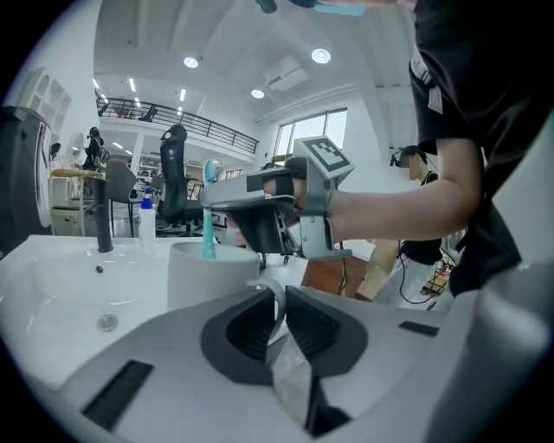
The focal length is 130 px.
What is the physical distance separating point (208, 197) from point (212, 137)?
674.2 centimetres

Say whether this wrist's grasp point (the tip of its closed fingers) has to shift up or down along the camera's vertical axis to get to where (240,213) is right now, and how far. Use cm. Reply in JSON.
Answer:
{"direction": "up", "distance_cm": 6.4}

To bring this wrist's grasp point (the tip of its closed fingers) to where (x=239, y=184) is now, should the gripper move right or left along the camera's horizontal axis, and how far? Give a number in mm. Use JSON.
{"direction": "left", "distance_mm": 48}

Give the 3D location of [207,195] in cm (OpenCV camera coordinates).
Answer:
(-7.4, -2.8, 12.6)

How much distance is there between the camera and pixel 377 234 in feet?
0.51

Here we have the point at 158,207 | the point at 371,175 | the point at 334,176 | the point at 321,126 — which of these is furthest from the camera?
the point at 321,126

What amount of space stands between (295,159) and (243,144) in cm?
713.6

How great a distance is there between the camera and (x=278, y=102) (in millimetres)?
4778

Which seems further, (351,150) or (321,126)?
(321,126)

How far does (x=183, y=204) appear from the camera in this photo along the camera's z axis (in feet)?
3.00

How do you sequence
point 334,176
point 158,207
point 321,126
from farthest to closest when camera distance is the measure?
1. point 321,126
2. point 158,207
3. point 334,176

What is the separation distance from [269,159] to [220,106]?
3466 millimetres

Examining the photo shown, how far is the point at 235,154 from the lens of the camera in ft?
18.98

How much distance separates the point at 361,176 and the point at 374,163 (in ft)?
1.70

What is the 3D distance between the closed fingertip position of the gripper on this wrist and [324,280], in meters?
0.91

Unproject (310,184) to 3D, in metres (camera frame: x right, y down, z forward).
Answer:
(0.032, -0.037, 0.125)

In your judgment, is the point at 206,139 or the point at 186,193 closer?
the point at 186,193

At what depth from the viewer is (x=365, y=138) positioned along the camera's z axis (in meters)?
3.05

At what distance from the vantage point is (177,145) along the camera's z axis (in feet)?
2.46

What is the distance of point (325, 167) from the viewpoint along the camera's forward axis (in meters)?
0.13

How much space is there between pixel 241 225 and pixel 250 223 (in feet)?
0.04

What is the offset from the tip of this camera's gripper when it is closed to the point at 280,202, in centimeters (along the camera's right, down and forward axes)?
(-0.6, -7.6, 3.7)

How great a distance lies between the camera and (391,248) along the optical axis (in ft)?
7.50

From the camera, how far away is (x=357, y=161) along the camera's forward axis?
326.2 cm

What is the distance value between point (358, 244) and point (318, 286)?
475mm

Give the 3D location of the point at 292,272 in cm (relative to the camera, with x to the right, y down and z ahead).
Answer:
(14.6, 53.8, 135.1)

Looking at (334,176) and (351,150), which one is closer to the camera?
(334,176)
